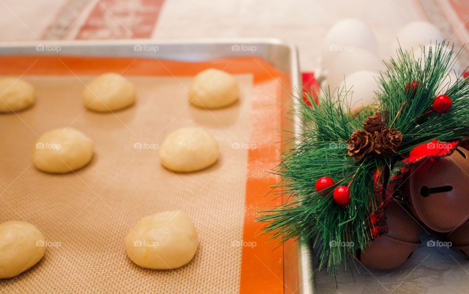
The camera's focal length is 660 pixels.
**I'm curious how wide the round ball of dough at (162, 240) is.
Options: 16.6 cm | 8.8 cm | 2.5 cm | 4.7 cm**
4.7 cm

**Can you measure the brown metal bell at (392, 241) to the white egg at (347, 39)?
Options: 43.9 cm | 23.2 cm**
23.2 cm

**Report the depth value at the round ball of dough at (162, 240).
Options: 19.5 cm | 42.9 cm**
42.9 cm

